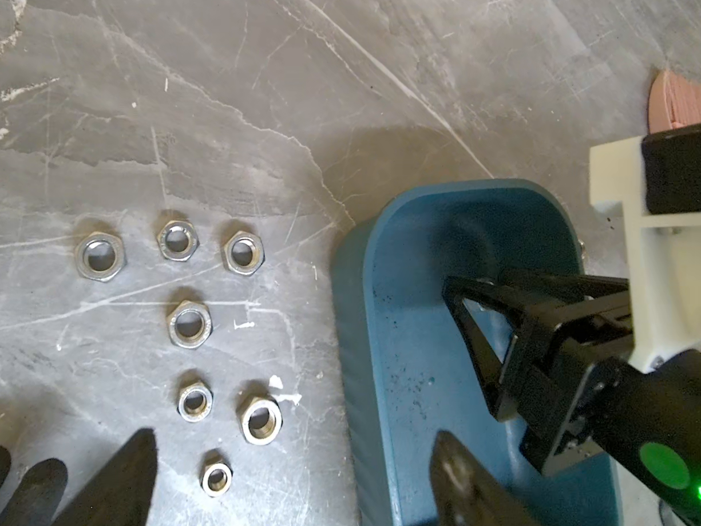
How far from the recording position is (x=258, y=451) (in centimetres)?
23.4

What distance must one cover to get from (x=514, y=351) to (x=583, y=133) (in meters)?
0.29

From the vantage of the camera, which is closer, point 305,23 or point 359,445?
point 359,445

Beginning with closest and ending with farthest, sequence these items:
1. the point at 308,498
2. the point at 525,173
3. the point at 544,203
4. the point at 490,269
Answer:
the point at 308,498 → the point at 544,203 → the point at 490,269 → the point at 525,173

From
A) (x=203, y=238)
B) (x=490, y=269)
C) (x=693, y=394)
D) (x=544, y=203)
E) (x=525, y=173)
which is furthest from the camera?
(x=525, y=173)

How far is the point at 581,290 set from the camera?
0.813ft

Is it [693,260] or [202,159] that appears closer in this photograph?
[693,260]

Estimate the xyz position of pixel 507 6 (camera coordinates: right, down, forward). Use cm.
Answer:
(13.9, -22.0, 36.3)

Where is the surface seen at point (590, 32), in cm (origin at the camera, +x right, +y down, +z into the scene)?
(23.8, -22.0, 42.0)

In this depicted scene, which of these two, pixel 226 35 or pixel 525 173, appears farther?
pixel 525 173

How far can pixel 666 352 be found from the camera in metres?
0.19

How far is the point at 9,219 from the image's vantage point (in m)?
0.17

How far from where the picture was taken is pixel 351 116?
276mm

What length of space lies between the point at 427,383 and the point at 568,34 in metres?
0.35

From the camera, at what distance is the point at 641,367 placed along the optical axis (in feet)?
0.61

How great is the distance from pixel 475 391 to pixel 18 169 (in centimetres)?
32.8

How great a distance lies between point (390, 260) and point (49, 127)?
0.740 ft

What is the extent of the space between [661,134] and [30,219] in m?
0.29

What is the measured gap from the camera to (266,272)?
0.789 feet

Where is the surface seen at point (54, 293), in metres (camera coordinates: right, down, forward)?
(-0.157, 0.016, 0.181)

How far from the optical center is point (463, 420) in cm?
30.6

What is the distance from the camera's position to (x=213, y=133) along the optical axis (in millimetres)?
226

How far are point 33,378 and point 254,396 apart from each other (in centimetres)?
11.8
